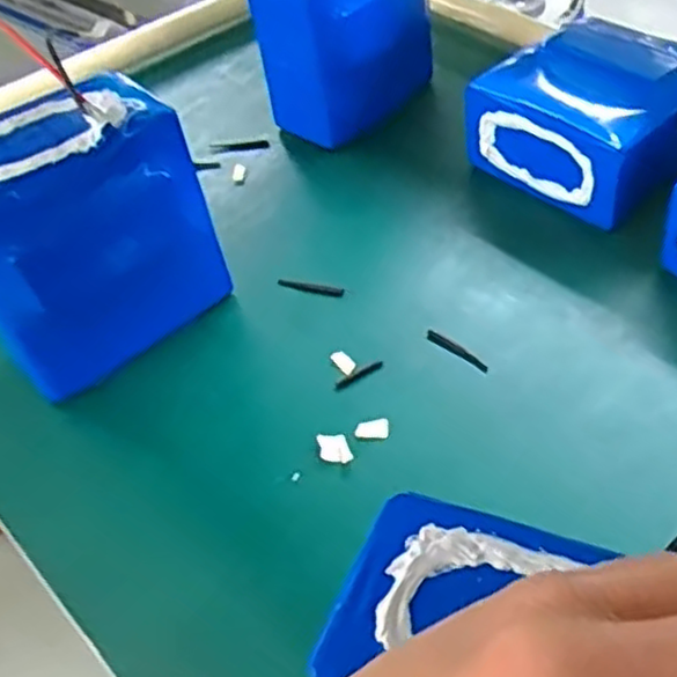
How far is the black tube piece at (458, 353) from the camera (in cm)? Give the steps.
Edge pixels: (426, 332), (488, 369)
True size ≈ 4.8 cm
Size in pixels = sqrt((488 - 426)^2 + (369 - 332)^2) = 72 px
Focal length ≈ 820 px
Distance from the camera = focal length * true size / size in pixels = 820 * 4.8 / 72 = 54.7 cm
